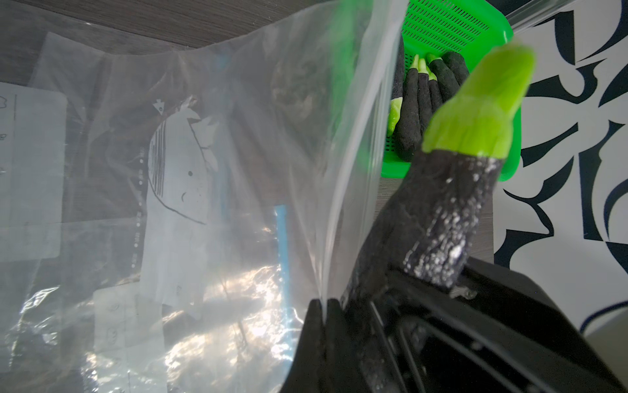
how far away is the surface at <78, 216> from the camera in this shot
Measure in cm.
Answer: 20.0
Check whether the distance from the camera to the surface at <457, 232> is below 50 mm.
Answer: no
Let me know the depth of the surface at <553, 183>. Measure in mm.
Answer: 473
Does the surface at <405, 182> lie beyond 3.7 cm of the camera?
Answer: yes
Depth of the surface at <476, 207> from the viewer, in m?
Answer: 0.063
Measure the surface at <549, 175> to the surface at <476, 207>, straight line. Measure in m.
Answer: 0.619
